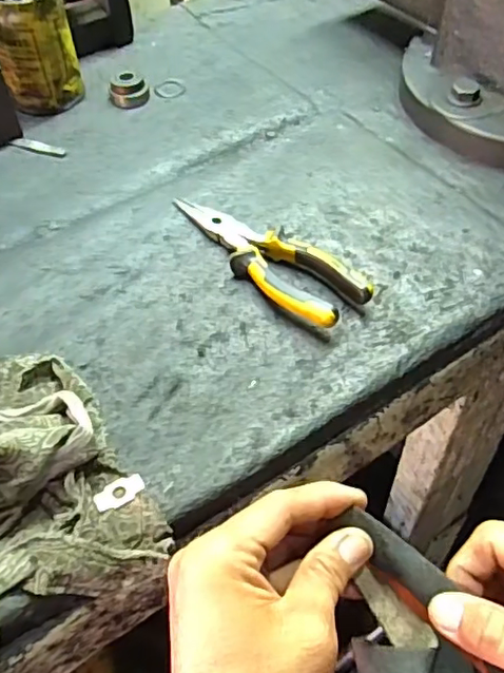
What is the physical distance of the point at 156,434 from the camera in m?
0.416

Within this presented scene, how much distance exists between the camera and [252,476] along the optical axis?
0.391 metres

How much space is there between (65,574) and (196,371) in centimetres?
16.0

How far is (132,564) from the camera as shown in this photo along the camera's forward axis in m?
0.368

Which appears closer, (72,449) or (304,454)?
(72,449)

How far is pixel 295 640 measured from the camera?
25.8cm

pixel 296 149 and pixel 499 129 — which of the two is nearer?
pixel 499 129

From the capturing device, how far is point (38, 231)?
1.743 ft

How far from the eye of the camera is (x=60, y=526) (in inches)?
14.12

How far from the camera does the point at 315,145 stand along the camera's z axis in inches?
23.74

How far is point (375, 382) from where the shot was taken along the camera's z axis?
42.6 centimetres

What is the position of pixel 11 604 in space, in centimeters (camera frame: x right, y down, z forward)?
(-13.6, 15.2, 34.6)

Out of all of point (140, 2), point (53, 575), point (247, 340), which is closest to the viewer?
point (53, 575)

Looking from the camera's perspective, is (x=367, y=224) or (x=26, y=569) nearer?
(x=26, y=569)

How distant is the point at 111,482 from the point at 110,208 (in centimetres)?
26.6

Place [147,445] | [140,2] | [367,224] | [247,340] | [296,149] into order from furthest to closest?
[140,2]
[296,149]
[367,224]
[247,340]
[147,445]

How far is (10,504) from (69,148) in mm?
371

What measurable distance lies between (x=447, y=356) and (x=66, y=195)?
35.8 centimetres

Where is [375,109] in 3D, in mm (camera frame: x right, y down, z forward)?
(127, -233, 630)

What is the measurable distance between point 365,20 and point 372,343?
505 millimetres

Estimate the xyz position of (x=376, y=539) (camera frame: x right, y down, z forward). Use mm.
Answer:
(63, 103, 308)

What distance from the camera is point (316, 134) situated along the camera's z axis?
61.3 centimetres

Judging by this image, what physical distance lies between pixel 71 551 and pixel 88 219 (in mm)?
296
